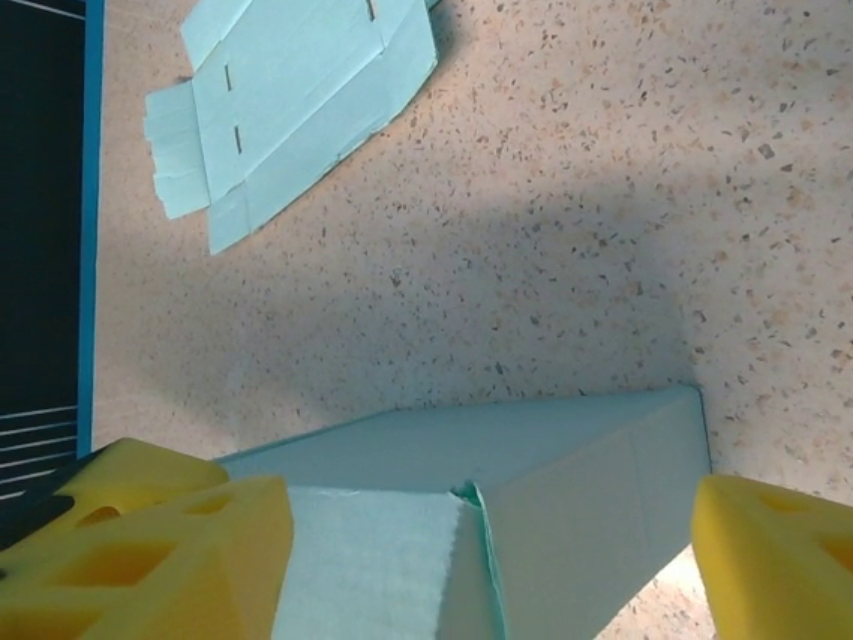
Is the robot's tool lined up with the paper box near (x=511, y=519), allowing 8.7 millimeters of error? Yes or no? No.
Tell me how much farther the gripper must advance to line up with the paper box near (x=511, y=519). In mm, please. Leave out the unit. 14
